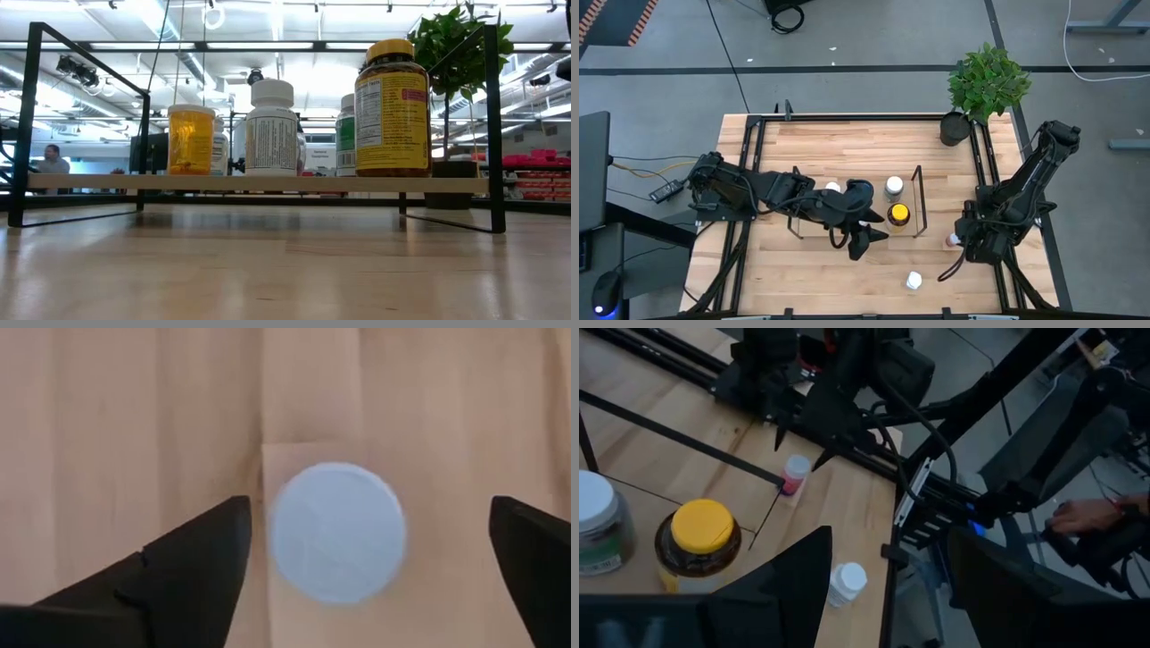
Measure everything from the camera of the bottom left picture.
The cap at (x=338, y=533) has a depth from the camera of twelve centimetres.
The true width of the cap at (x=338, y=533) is four centimetres.
